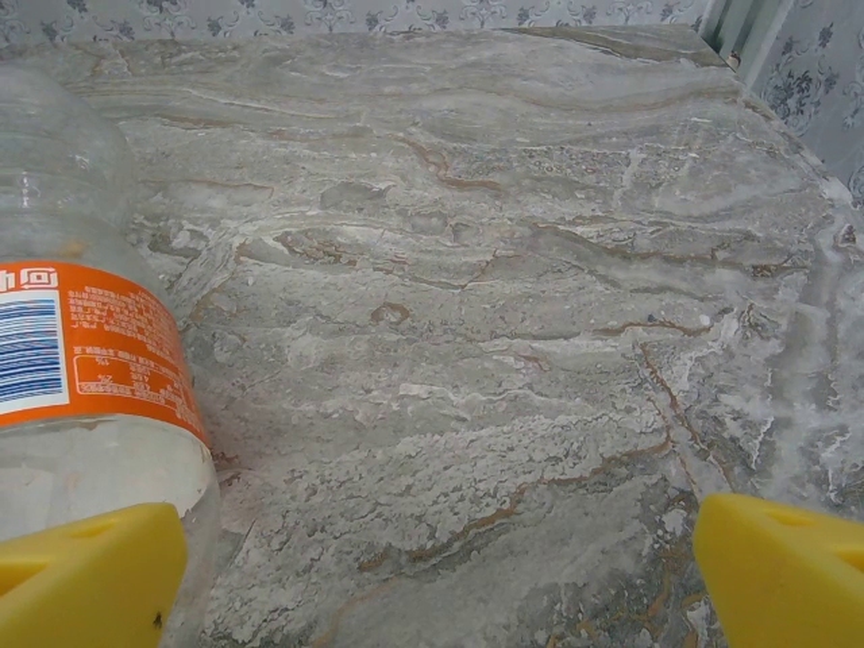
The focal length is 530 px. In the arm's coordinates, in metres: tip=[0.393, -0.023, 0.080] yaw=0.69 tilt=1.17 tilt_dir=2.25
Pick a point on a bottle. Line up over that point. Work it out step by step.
Bottle: pixel (100, 421)
Spot straight below the gripper: (437, 613)
Error right in the picture ≈ -0.070 m
Error up in the picture ≈ 0.023 m
Picture right, in the arm's axes = (cos(yaw), sin(yaw)) = (cos(0.69), sin(0.69)) = (0.771, 0.637)
Picture up, in the arm's axes = (-sin(yaw), cos(yaw)) = (-0.637, 0.771)
Move = error right × picture right + error up × picture up = -0.070 × (0.771, 0.637) + 0.023 × (-0.637, 0.771) = (-0.069, -0.027) m
Target = tip + move = (0.393, -0.023) + (-0.069, -0.027) = (0.324, -0.050) m
Length of the move = √((-0.069)² + (-0.027)²) = 0.074 m
Lined up before moving (within 0.02 m)? 0.074 ≥ 0.02, so no
